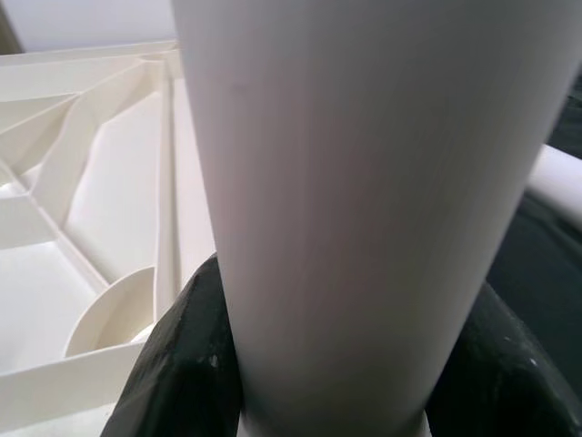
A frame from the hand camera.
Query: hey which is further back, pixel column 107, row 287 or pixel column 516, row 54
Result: Seen from the camera, of pixel column 107, row 287 and pixel column 516, row 54 the further one is pixel column 107, row 287.
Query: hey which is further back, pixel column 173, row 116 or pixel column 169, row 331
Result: Seen from the camera, of pixel column 173, row 116 and pixel column 169, row 331 the further one is pixel column 173, row 116.
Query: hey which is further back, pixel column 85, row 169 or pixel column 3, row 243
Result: Seen from the camera, of pixel column 85, row 169 and pixel column 3, row 243 the further one is pixel column 85, row 169.
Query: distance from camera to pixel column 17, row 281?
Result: From where the picture was taken, pixel column 17, row 281 is about 0.168 metres away.
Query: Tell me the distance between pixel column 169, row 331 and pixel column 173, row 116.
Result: The actual distance between pixel column 169, row 331 and pixel column 173, row 116 is close to 0.286 metres.
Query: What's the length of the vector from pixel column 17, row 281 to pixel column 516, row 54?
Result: Between pixel column 17, row 281 and pixel column 516, row 54, the distance is 0.204 metres.
